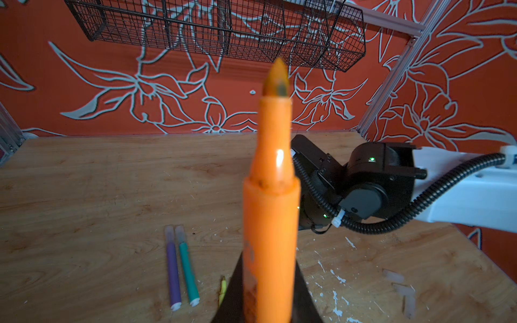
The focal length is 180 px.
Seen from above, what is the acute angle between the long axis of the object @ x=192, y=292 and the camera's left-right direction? approx. 62 deg
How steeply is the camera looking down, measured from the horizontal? approx. 42 deg
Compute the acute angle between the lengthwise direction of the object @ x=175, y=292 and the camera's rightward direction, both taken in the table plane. approx. 66 deg
